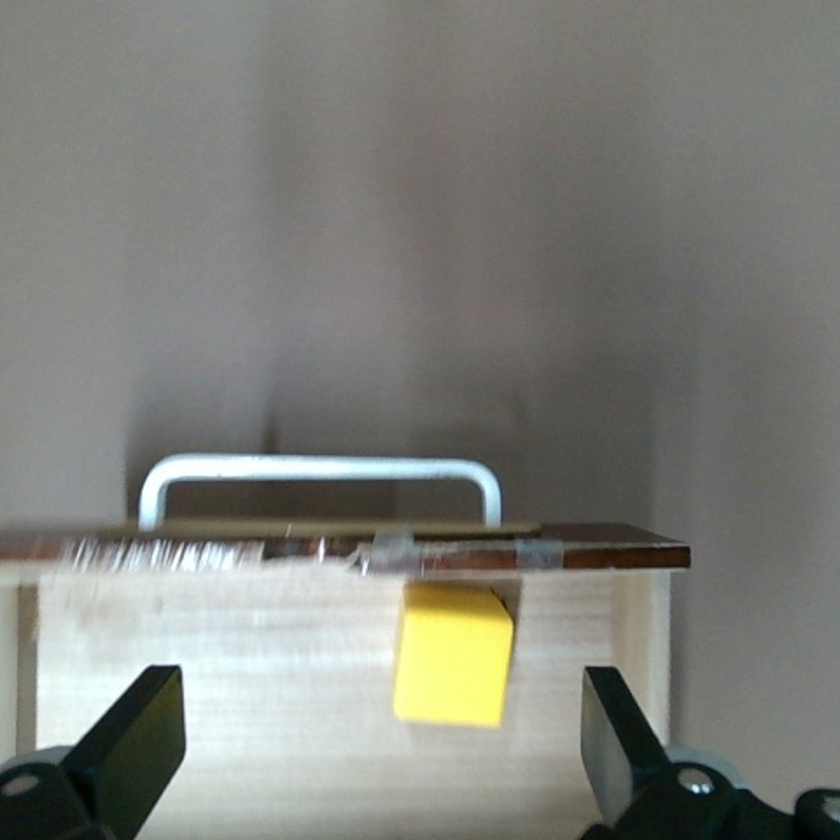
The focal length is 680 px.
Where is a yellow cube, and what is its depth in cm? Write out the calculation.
Position in the image: (455, 655)
Edge pixels: (397, 649), (510, 660)
Apparent size = sqrt((510 - 397)^2 + (660 - 649)^2) = 114 px
Physical size ≈ 5.3 cm
Depth = focal length * physical size / apparent size = 680 * 5.3 / 114 = 31.6 cm
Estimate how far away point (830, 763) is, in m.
0.498
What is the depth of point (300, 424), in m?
0.458
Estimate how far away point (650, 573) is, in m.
0.323
